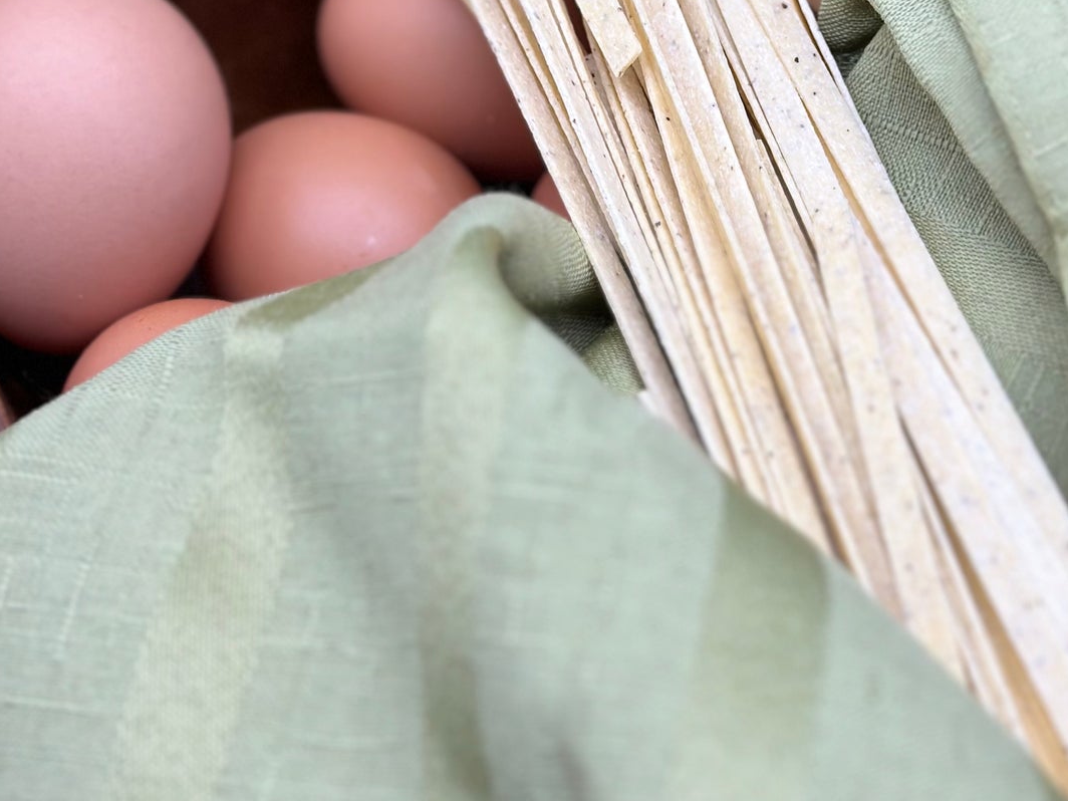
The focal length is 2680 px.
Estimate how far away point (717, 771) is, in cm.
33.9
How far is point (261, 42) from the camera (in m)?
0.481
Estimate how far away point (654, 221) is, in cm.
39.2
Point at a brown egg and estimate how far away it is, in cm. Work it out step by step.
Location: (326, 200)
Endpoints: (206, 252), (452, 156)
Size in pixels = sqrt((452 - 206)^2 + (252 - 156)^2) = 264 px
Real size ≈ 4.4 cm
Depth = focal length * real size / size in pixels = 2680 * 4.4 / 264 = 44.7 cm
